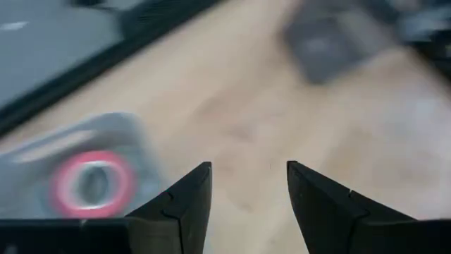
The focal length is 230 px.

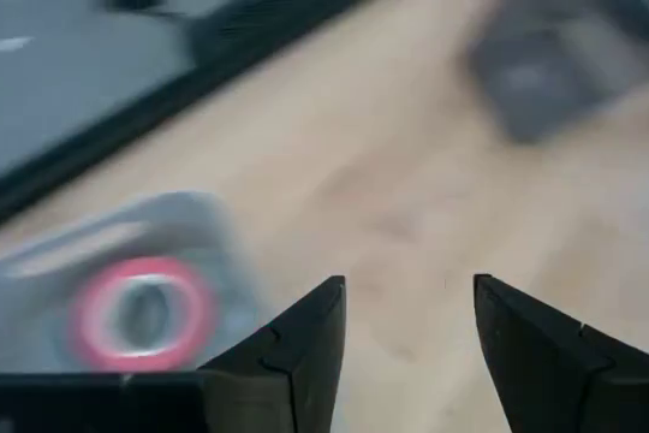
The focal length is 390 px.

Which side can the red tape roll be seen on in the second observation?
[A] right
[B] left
[B] left
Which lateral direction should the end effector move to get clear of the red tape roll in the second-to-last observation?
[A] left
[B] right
[B] right
